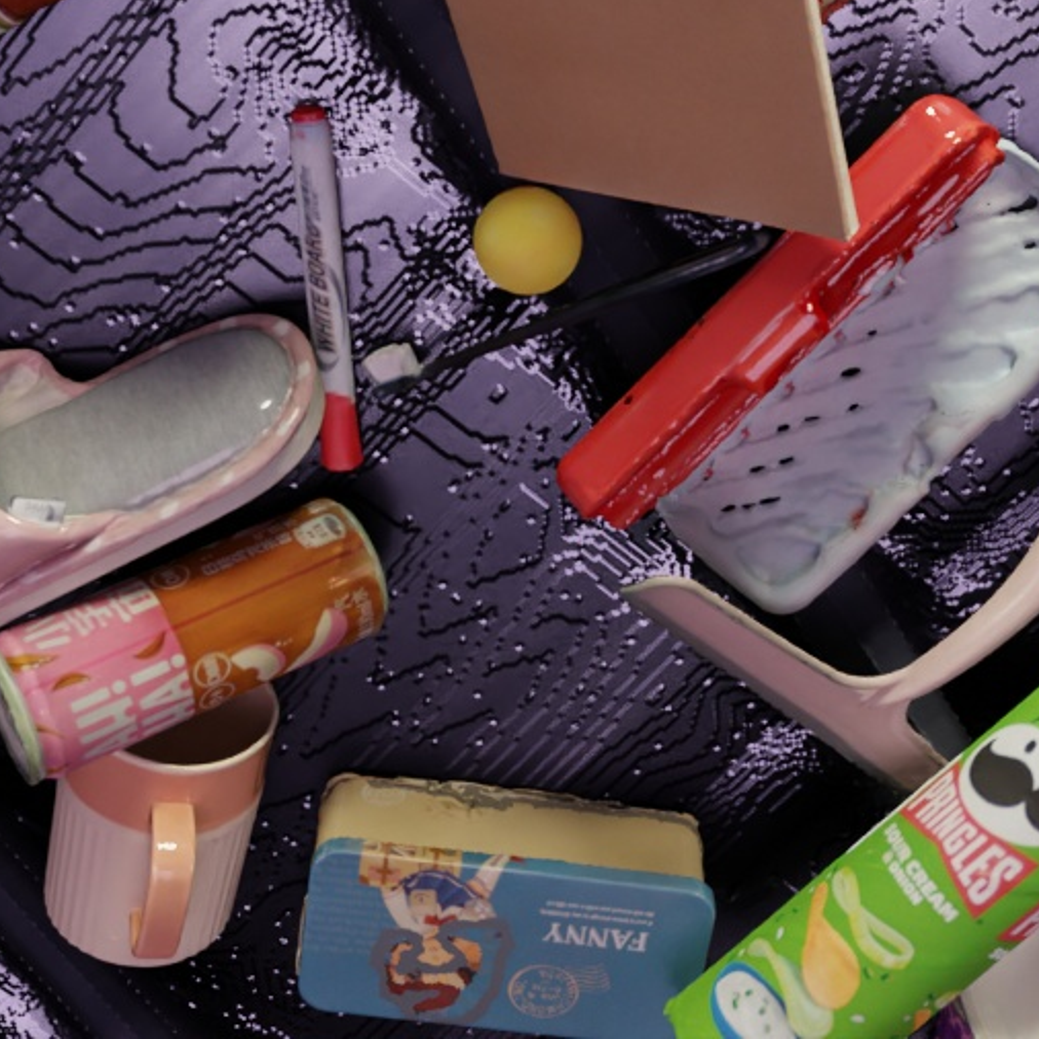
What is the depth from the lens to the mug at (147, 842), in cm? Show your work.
Opposite edges: (270, 687), (68, 942)
True size parallel to the image plane ≈ 13.0 cm
Apparent size = √((270 − 68)² + (942 − 687)²) = 325 px
Focal length ≈ 1880 px
Depth = focal length × true size ÷ apparent size = 1880 × 13.0 ÷ 325 = 75.2 cm
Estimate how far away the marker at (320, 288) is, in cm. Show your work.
Opposite edges: (308, 104), (343, 472)
True size parallel to the image plane ≈ 14.1 cm
Apparent size = √((343 − 308)² + (472 − 104)²) = 370 px
Depth = focal length × true size ÷ apparent size = 1880 × 14.1 ÷ 370 = 71.6 cm
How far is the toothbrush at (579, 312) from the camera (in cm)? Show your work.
Opposite edges: (360, 374), (766, 248)
True size parallel to the image plane ≈ 15.5 cm
Apparent size = √((766 − 360)² + (374 − 248)²) = 425 px
Depth = focal length × true size ÷ apparent size = 1880 × 15.5 ÷ 425 = 68.6 cm
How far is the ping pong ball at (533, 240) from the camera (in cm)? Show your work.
Opposite edges: (471, 240), (582, 240)
True size parallel to the image plane ≈ 4.1 cm
Apparent size = 582 − 471 = 111 px
Depth = focal length × true size ÷ apparent size = 1880 × 4.1 ÷ 111 = 69.4 cm
